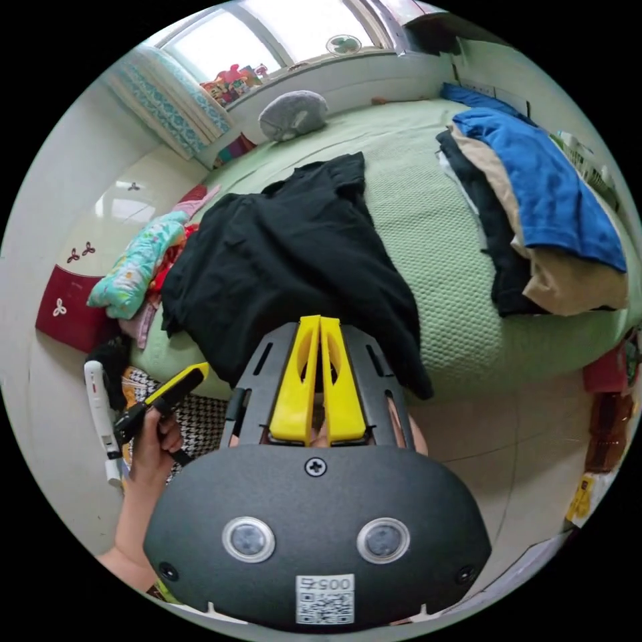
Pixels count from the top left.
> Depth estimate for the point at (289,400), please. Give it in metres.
Its depth is about 0.069 m.
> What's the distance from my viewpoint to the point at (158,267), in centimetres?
46.9 cm, roughly.
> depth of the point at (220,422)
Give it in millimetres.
Estimated at 615 mm.
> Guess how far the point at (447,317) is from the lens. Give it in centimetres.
About 16.8 cm.
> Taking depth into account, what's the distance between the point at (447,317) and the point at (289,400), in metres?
It comes to 0.178 m.
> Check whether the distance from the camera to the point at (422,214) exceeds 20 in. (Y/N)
N
